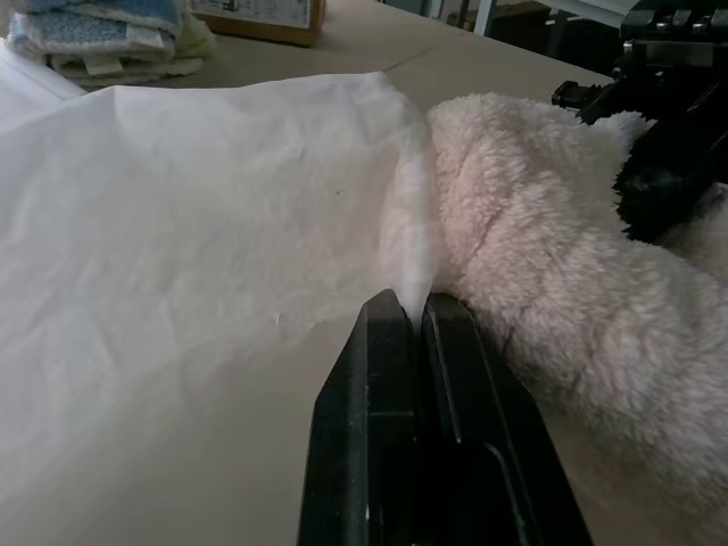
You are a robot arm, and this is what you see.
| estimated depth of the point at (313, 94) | 124 mm |
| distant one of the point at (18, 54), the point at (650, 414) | the point at (18, 54) |
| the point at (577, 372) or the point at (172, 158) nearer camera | the point at (577, 372) |
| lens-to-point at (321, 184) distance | 116 mm |
